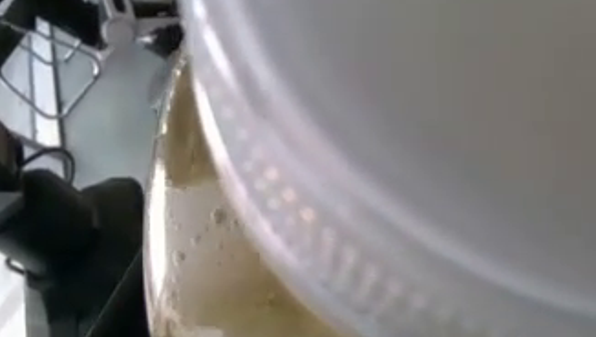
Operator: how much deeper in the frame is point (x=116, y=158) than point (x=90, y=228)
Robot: approx. 181.6 centimetres
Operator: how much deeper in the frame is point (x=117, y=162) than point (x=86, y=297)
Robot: approx. 181.4 centimetres
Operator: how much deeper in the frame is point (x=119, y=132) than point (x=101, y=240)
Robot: approx. 186.9 centimetres
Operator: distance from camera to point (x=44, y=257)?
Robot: approx. 52.0 centimetres
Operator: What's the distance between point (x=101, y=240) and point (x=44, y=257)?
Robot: approx. 4.9 centimetres
